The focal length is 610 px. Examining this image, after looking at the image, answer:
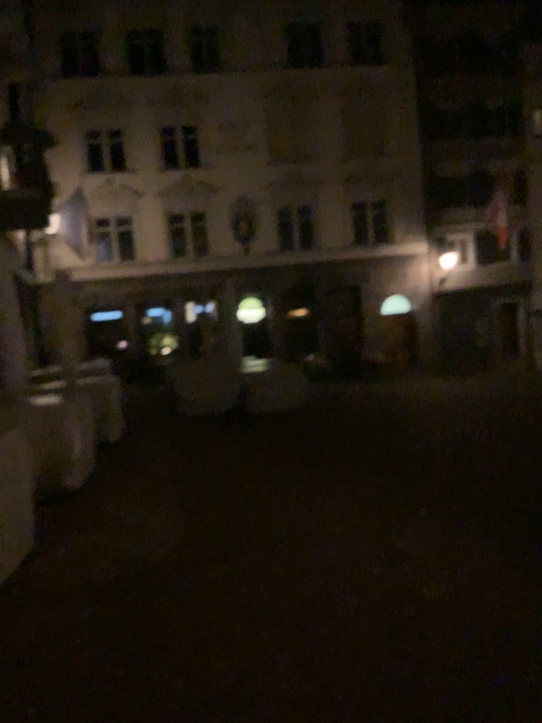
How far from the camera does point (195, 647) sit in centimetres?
298

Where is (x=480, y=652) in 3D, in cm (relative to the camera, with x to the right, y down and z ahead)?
(101, 143, 294)

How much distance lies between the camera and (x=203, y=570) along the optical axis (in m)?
3.89

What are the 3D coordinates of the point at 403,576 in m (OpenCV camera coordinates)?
(0.84, 1.40, 3.85)

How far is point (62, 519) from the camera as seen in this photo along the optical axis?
16.2ft

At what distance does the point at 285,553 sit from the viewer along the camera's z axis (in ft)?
13.7

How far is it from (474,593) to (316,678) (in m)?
1.36

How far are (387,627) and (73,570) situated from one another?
79.6 inches

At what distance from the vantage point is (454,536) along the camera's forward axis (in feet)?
15.0

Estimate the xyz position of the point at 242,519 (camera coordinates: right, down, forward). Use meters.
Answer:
(-0.21, 1.32, 4.87)

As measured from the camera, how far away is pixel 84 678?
8.97ft

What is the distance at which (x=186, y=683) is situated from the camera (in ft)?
8.77

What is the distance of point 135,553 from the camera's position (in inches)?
165

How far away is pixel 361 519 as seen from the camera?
491 centimetres
